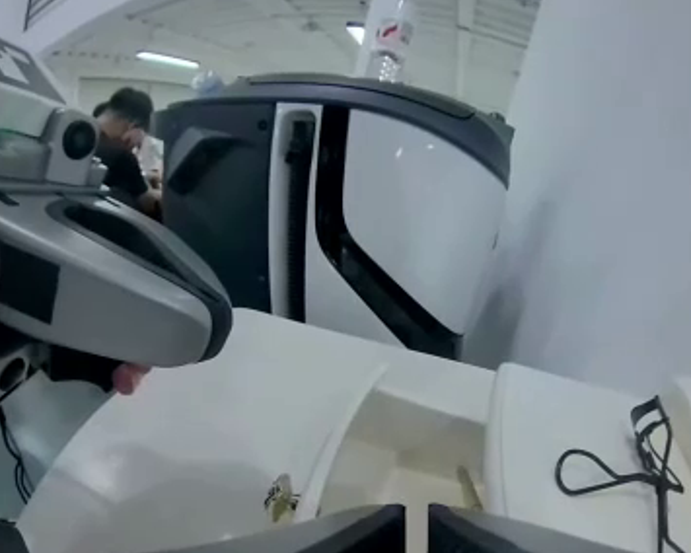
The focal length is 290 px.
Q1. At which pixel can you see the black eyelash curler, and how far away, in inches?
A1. (660, 479), 2.4 inches

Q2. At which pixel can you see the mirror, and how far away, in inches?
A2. I don't see a mirror.

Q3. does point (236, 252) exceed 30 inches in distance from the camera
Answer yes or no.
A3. No.

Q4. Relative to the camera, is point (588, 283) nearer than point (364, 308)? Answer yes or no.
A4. Yes.

